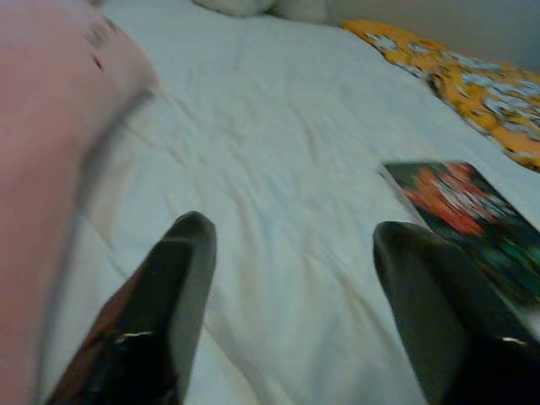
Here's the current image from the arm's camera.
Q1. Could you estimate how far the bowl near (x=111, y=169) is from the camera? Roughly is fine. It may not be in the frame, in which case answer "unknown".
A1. unknown

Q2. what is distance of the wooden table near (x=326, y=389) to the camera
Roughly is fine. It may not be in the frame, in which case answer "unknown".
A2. unknown

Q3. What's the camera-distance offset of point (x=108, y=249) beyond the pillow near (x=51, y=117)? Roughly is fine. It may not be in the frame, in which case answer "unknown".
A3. Estimated 3 centimeters.

